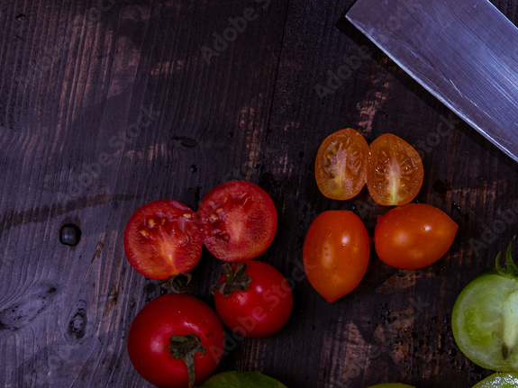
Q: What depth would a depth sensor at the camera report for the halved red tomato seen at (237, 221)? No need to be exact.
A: 399 millimetres
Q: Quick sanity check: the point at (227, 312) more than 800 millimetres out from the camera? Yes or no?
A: no
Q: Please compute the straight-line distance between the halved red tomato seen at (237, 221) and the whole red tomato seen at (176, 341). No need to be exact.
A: 59 millimetres
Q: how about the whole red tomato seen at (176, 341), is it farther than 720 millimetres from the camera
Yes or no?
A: no
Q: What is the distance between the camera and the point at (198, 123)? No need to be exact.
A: 423 millimetres
